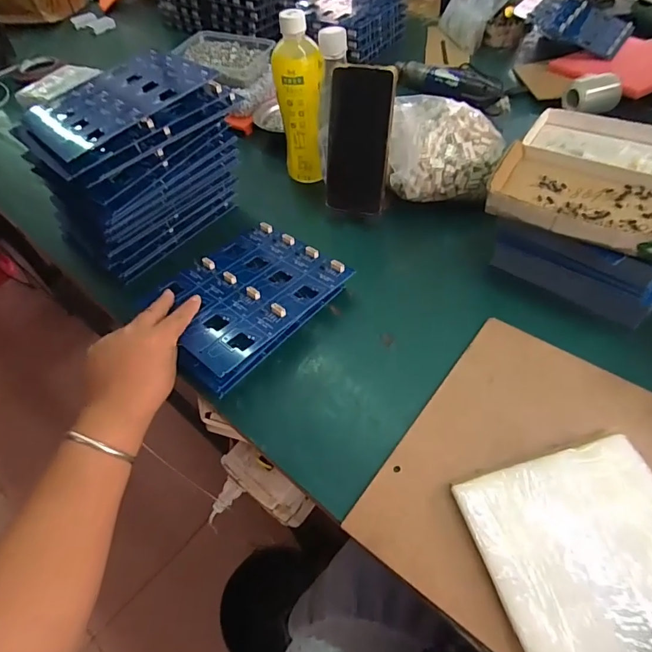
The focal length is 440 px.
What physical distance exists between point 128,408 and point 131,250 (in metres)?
0.235

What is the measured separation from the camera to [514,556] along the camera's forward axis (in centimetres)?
31.8

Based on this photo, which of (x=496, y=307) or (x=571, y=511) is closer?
(x=571, y=511)

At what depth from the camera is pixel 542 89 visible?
0.733 meters

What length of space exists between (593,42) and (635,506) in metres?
0.774

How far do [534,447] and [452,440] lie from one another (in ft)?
0.230

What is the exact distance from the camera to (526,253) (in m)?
0.474

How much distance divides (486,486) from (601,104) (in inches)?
24.65

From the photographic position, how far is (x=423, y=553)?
33.8 centimetres

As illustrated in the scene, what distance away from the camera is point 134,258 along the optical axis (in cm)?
54.9

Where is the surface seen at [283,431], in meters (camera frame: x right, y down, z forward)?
(-0.040, 0.099, 0.414)

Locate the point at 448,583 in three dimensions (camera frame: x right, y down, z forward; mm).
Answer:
(91, 192, 325)

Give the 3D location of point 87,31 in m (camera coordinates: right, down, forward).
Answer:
(-0.602, -0.745, 1.118)

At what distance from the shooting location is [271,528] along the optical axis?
3.564ft

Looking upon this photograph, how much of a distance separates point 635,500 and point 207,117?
565 millimetres

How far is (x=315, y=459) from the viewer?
39.3cm

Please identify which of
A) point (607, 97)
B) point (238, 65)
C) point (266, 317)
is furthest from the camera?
point (238, 65)

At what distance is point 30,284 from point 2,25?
0.948 metres

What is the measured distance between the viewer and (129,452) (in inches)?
14.65

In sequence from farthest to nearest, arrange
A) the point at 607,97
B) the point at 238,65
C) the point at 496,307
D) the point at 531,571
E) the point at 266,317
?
the point at 238,65
the point at 607,97
the point at 496,307
the point at 266,317
the point at 531,571

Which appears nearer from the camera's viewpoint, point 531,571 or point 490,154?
point 531,571

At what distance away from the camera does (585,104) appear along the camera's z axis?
0.661m

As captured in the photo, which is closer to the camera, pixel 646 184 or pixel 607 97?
pixel 646 184
